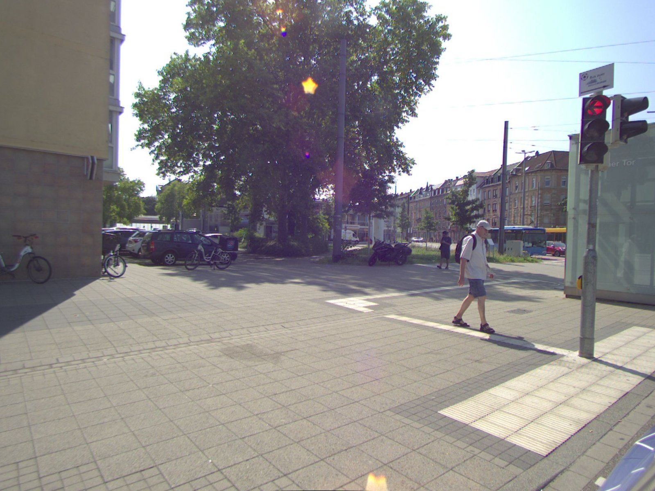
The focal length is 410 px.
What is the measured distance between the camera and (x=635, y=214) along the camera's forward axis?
992cm

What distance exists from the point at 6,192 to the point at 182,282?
4.78m

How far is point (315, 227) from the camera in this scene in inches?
1826

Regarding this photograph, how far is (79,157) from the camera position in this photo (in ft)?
36.2

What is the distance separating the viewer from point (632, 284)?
32.6ft

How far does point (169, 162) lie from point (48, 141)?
831 inches

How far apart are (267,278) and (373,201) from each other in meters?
10.3

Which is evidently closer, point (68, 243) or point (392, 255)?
point (68, 243)

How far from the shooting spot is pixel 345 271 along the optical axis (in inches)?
583

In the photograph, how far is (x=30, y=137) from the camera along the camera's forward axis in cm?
1023

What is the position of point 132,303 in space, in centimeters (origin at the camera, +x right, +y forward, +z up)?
(-384, 796, -111)

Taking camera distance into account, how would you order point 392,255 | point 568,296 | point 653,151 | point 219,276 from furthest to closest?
point 392,255 > point 219,276 > point 568,296 > point 653,151

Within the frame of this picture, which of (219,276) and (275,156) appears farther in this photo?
(275,156)

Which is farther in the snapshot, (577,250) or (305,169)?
(305,169)

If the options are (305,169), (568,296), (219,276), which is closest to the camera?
(568,296)

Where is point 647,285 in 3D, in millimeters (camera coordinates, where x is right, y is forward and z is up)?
(7587, 9758, -916)

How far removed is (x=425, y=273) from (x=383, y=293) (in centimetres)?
506

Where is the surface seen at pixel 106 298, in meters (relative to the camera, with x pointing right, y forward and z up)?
(-4.57, 8.36, -1.05)

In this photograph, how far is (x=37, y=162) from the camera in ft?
34.2

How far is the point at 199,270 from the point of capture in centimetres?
1389

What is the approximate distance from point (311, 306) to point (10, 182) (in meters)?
8.28

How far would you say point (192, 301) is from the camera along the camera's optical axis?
8280 millimetres

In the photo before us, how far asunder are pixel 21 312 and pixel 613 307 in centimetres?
1162
